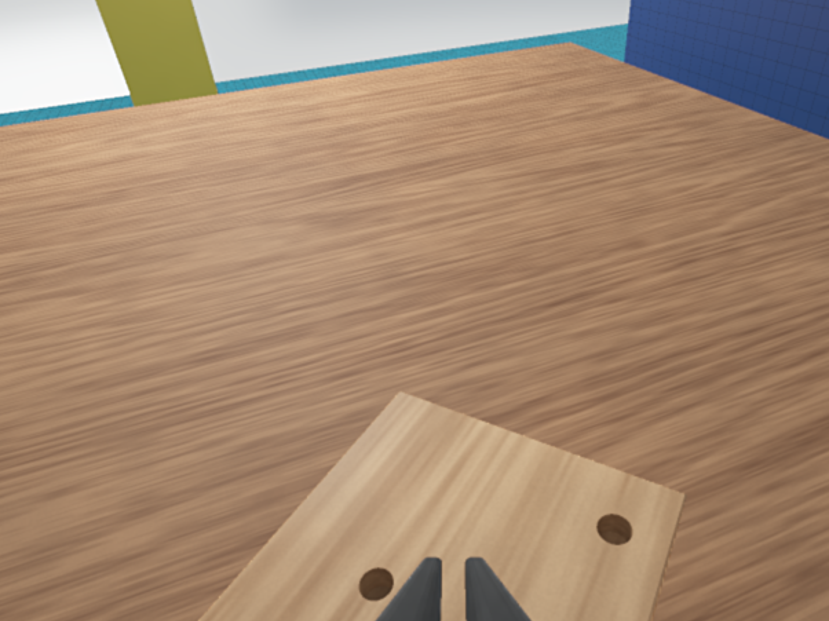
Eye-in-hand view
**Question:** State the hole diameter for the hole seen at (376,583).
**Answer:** 0.7 cm

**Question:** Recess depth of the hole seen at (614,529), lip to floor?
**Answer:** 0.7 cm

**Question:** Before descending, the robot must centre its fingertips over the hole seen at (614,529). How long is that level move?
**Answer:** 4.1 cm

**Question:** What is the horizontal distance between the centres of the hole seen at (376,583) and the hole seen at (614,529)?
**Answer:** 5.3 cm

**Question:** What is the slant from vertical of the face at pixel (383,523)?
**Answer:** 90°

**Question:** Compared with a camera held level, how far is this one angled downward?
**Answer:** 35°

